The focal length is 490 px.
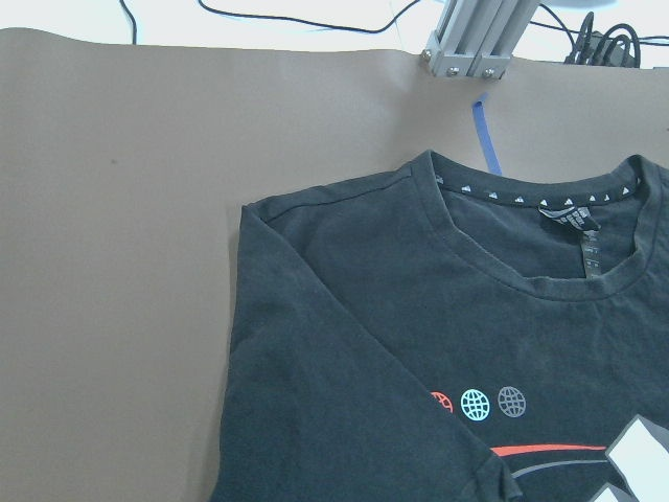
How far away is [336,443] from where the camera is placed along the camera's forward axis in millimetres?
259

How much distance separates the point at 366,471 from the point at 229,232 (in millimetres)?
166

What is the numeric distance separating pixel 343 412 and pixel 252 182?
0.166m

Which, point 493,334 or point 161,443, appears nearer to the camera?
point 161,443

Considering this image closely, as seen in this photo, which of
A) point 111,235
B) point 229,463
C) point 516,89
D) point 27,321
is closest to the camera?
point 229,463

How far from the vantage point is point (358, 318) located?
0.298 m

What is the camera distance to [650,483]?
27.6 cm

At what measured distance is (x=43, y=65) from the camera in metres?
0.357

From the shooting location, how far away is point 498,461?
0.866 ft

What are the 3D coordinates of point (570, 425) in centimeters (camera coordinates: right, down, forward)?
(13.9, 10.1, 28.6)

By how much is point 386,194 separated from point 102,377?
0.685 ft

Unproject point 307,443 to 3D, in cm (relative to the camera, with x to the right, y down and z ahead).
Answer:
(-1.4, 10.0, 25.6)

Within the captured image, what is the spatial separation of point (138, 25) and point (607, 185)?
50.7 cm

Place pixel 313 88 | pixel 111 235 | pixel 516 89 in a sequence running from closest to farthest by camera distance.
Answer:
pixel 111 235
pixel 313 88
pixel 516 89

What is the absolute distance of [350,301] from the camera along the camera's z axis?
11.91 inches

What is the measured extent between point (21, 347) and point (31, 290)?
0.112ft

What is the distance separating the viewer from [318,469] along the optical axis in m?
0.251

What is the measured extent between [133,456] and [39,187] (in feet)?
0.593

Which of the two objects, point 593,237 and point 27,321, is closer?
point 27,321

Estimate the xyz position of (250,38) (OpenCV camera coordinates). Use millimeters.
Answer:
(-98, -250, 564)

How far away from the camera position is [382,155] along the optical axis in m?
0.368

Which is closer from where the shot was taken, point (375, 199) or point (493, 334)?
point (493, 334)

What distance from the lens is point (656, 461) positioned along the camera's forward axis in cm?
28.3
